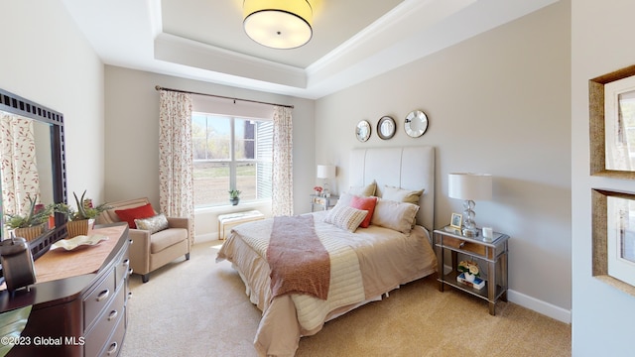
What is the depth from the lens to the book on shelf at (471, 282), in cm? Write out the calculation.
Opposite edges: (457, 275), (484, 286)
True size across the view ≈ 29.2 cm
Size in pixels = √((484 - 457)² + (286 - 275)²) = 29 px
Focal length ≈ 240 px
Depth = focal length · true size / size in pixels = 240 · 29.2 / 29 = 241.7 cm
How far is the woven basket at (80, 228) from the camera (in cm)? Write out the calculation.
Opposite edges: (66, 230), (93, 226)
True size across the view ≈ 19.9 cm
Size in pixels = √((93 - 66)² + (230 - 226)²) = 27 px
Depth = focal length · true size / size in pixels = 240 · 19.9 / 27 = 176.9 cm
